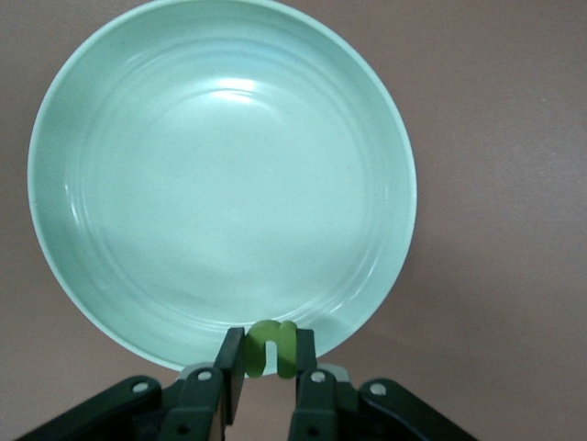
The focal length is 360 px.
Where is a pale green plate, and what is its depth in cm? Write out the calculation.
Location: (220, 175)
Endpoints: (28, 199), (412, 159)
Span in the image = √((412 - 28)² + (199 - 159)²) = 386 px
Real span ≈ 19.7 cm
Distance from the camera = focal length × real span / span in the image = 360 × 19.7 / 386 = 18.4 cm
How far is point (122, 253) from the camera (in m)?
0.208
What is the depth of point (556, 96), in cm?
19.3
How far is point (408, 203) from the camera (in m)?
0.180
